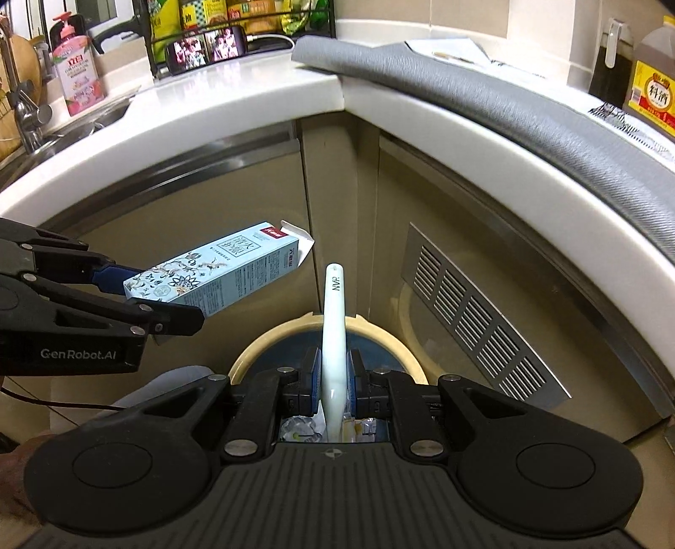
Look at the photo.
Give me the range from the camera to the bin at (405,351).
438 millimetres

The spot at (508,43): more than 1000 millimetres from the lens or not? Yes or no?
no

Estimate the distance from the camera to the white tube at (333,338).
143 millimetres

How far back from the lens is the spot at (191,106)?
251 millimetres

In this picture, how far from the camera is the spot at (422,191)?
286 millimetres

